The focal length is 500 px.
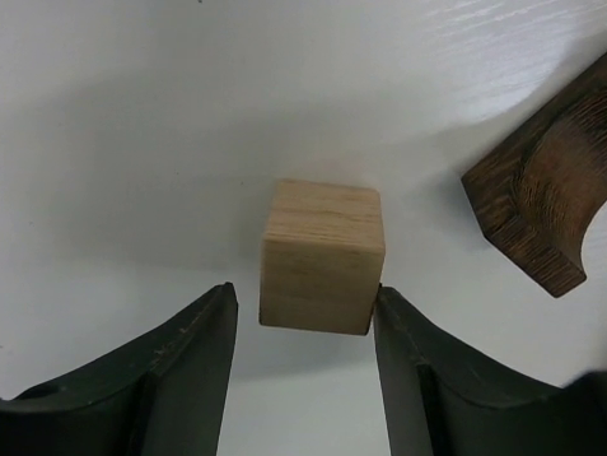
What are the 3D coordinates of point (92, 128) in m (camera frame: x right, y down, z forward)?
(-0.058, -0.027, 0.139)

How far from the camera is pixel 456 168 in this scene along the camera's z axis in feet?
0.449

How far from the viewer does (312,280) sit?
5.11 inches

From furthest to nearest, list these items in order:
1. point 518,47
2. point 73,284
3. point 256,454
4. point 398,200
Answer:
point 256,454, point 73,284, point 398,200, point 518,47

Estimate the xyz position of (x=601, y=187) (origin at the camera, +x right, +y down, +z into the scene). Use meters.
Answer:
(0.077, -0.010, 0.124)

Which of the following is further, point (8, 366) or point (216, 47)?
point (8, 366)

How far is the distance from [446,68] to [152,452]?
105mm

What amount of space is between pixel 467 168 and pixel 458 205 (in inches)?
0.46

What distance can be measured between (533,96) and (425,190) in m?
0.037

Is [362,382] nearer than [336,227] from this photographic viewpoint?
No

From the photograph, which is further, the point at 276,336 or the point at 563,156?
the point at 276,336

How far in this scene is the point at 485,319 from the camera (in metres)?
0.166

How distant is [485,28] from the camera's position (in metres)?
0.116

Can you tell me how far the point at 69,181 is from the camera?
0.489 ft

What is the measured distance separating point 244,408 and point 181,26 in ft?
0.477

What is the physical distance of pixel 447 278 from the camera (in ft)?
0.517

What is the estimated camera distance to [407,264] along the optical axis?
0.156 m

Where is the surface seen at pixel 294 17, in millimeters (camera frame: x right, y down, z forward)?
(-2, -50, 119)

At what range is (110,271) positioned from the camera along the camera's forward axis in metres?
0.167

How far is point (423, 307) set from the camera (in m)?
0.165

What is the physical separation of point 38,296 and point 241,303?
7.1 cm

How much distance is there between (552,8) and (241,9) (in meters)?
0.073

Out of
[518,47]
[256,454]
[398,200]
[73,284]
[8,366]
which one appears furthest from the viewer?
[256,454]
